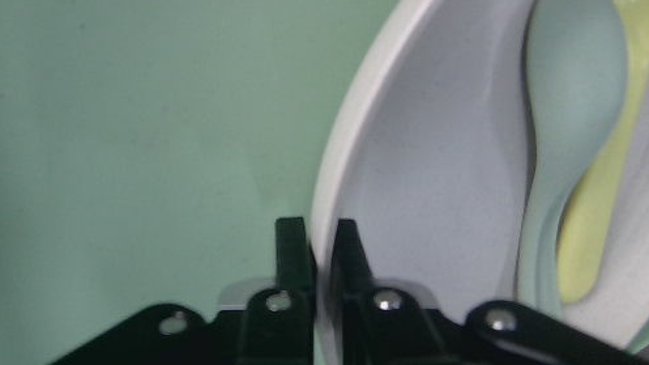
Question: Ignoring left-right and up-down, how far ahead of the fingers along the gripper's axis is the plate at column 427, row 162?
Answer: Roughly 1.6 centimetres.

Question: What left/right and up/down correction puts the plate at column 427, row 162 dead ahead of the jaws?
Answer: 3.1 centimetres to the right / 2.1 centimetres up.

